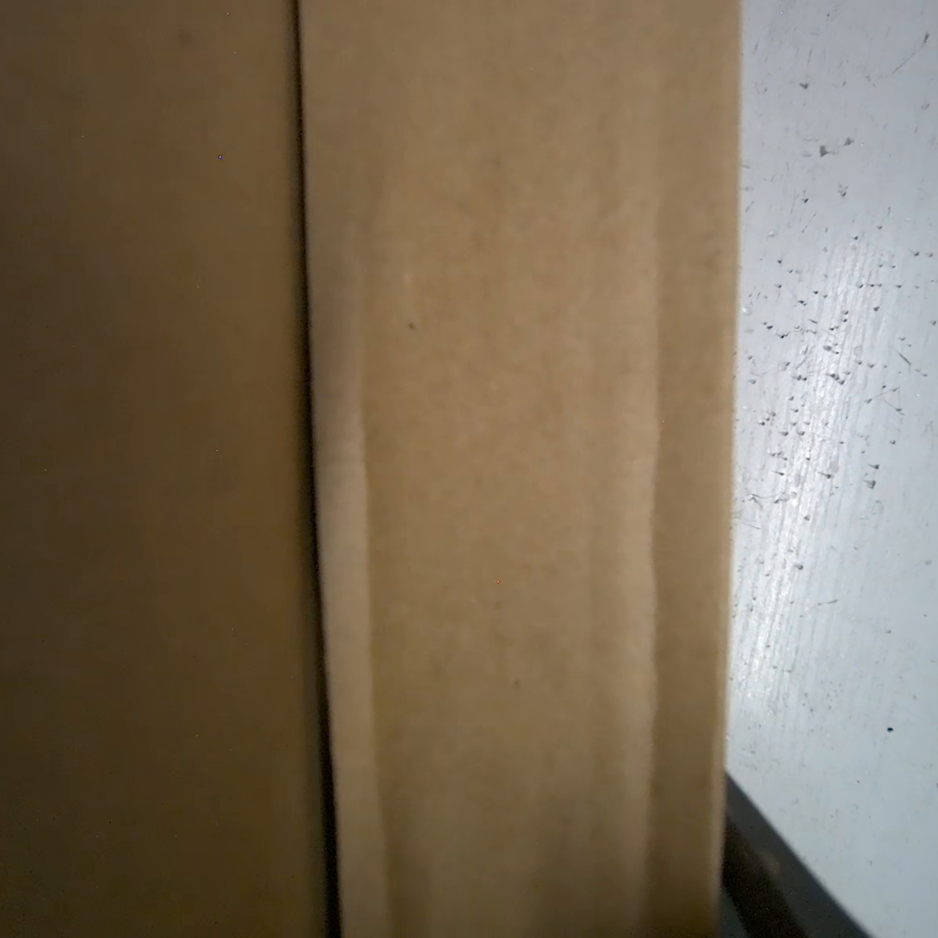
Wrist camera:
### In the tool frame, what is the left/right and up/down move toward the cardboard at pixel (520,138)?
Right by 0.2cm and up by 9.1cm

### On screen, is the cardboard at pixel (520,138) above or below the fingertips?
Above

